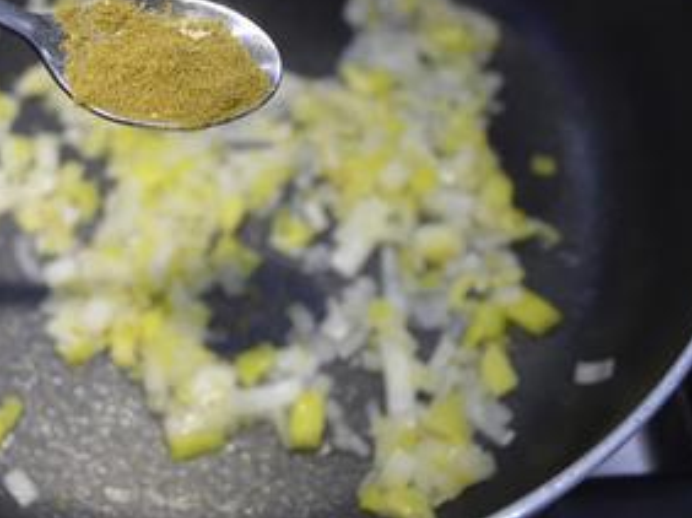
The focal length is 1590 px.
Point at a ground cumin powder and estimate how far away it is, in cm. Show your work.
Pixel: (158, 65)
Edges: (65, 40), (266, 92)
Apparent size = sqrt((266 - 65)^2 + (92 - 40)^2) = 208 px
True size: about 4.1 cm
Distance from the camera = focal length * true size / apparent size = 1590 * 4.1 / 208 = 31.3 cm
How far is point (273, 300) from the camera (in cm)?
36.1
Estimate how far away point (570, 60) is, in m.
0.40
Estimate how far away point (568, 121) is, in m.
0.39
